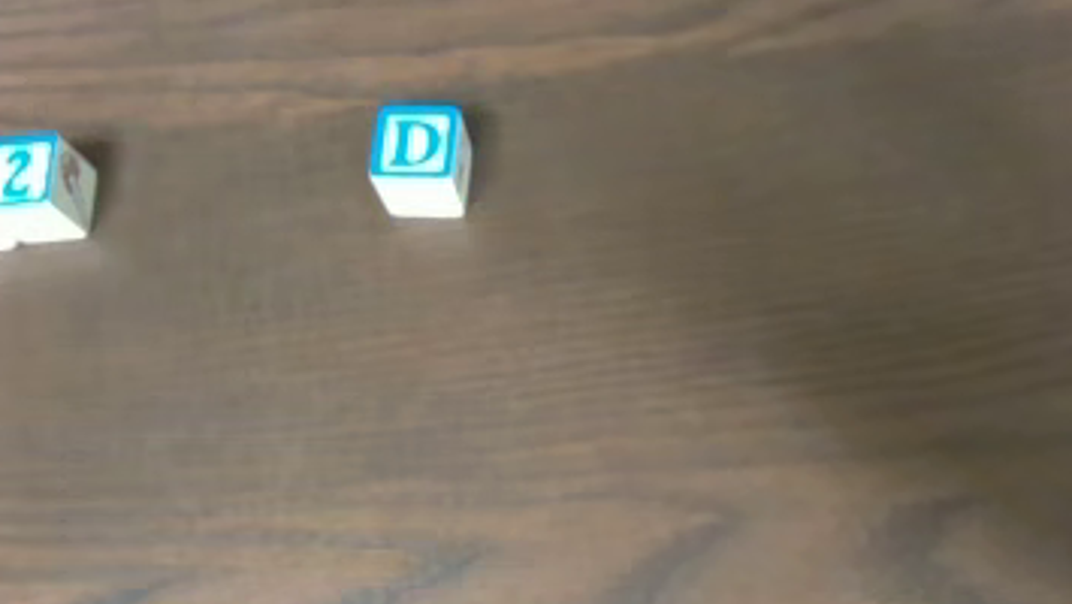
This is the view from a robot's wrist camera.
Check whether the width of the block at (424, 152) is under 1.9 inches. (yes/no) Yes
